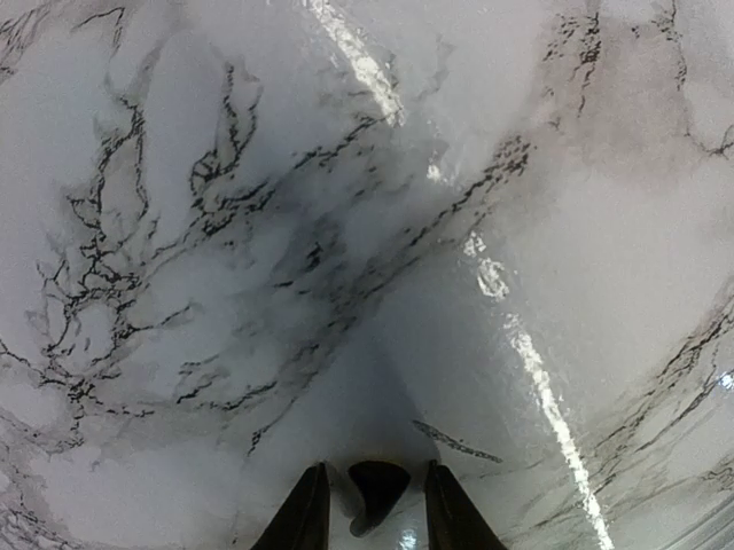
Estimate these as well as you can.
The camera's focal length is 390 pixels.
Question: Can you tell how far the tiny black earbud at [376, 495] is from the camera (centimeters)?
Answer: ~9.3 cm

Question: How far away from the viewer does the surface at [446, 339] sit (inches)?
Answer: ~3.2 in

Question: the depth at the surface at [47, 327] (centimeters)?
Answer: ~8.4 cm

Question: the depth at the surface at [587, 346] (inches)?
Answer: ~3.2 in

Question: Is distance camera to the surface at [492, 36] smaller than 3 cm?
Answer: No

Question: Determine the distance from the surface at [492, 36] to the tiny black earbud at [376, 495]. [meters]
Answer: ~0.112 m

